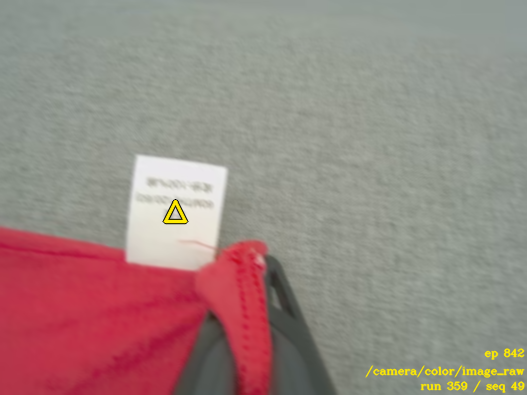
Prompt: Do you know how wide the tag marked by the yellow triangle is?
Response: ~2.8 cm

